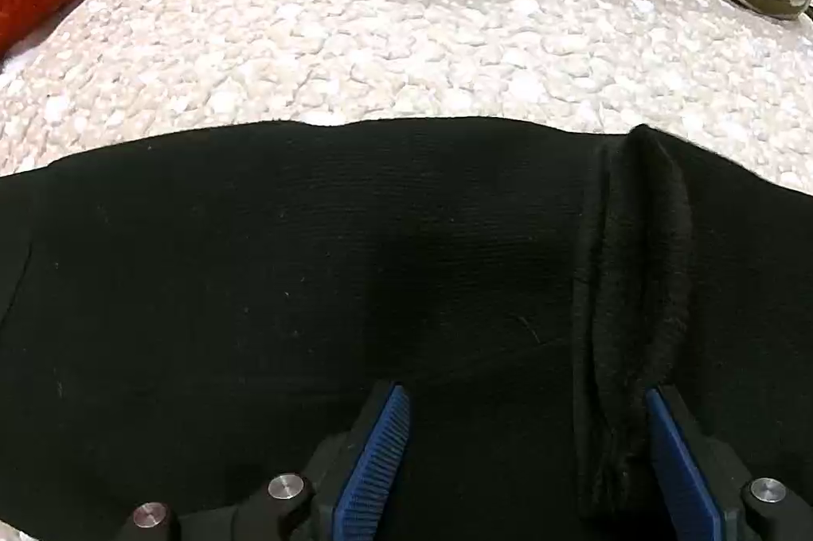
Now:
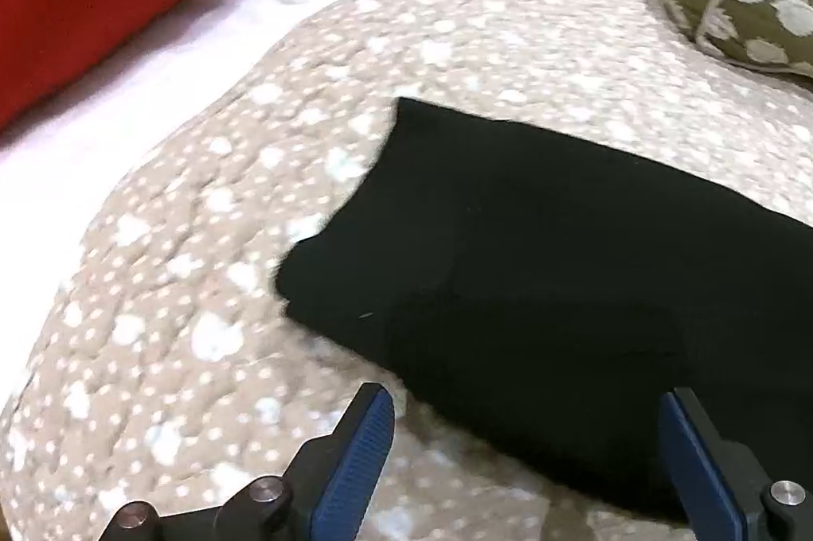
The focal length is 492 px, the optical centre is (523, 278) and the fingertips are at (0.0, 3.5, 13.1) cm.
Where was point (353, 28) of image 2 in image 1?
out of view
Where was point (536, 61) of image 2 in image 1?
[156, 65]
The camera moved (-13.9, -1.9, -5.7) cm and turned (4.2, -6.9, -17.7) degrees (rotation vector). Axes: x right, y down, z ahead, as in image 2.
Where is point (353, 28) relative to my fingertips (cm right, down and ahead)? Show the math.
Same point in image 1: out of view, so can't triangulate
Depth by eye ≈ 23.5 cm
Right of the camera ≈ -9.4 cm
Down from the camera ≈ -13.9 cm
Offset = (right, down, depth) - fingertips = (-9.4, -13.9, 23.5) - (0.0, 3.5, 13.1) = (-9.4, -17.4, 10.4) cm
Would closing now pinch that exact spot? no
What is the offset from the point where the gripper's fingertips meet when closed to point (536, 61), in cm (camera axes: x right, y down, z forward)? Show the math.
Same point in image 1: (156, 65)
Lens distortion: too large to triangulate
Depth by eye ≈ 27.7 cm
Right of the camera ≈ 0.8 cm
Down from the camera ≈ -13.1 cm
Offset = (right, down, depth) - fingertips = (0.8, -13.1, 27.7) - (0.0, 3.5, 13.1) = (0.8, -16.6, 14.6) cm
Would closing now pinch that exact spot? no
